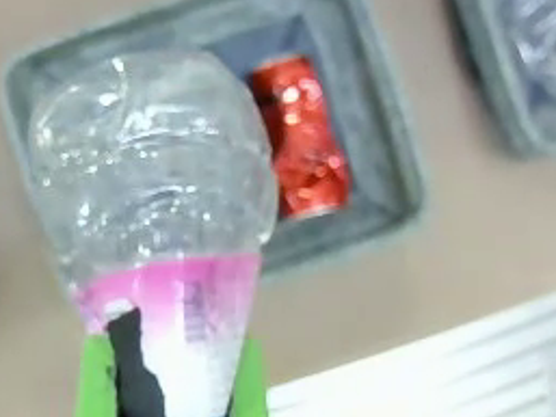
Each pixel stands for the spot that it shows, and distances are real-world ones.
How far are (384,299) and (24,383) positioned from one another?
31.7 cm

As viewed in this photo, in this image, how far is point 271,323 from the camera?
66.9 centimetres

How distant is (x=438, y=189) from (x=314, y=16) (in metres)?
0.18

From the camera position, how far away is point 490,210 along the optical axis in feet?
2.23

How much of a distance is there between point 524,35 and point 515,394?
0.40 metres

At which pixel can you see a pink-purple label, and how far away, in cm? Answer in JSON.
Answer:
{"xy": [184, 292], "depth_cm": 12.6}

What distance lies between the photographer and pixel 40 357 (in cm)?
65.2

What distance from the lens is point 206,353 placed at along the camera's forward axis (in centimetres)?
12.6

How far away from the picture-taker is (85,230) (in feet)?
0.43

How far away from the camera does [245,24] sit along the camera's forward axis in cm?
64.2

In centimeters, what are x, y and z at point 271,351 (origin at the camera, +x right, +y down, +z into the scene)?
(-0.3, 12.1, 67.0)

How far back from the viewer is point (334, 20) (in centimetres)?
63.8

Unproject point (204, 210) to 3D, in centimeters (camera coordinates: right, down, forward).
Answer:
(-1.2, 0.0, 13.0)

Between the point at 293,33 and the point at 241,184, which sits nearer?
the point at 241,184

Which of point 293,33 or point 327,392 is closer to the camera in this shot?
point 293,33

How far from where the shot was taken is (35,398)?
0.65 m

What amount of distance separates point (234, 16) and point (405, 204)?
0.20 metres

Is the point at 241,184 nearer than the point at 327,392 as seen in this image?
Yes
